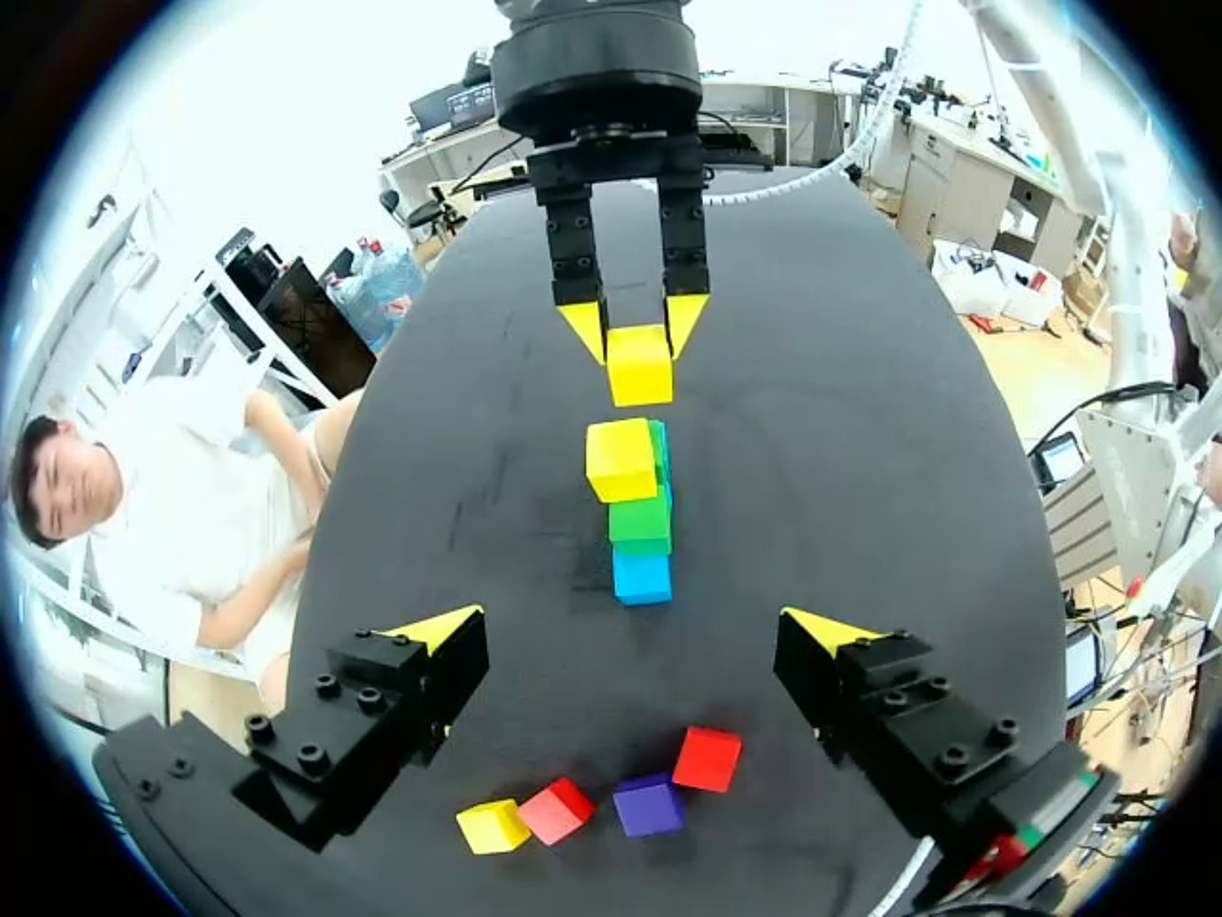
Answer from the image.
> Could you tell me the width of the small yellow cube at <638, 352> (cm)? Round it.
3
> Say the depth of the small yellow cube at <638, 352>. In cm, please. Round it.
19
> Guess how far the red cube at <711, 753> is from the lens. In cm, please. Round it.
16
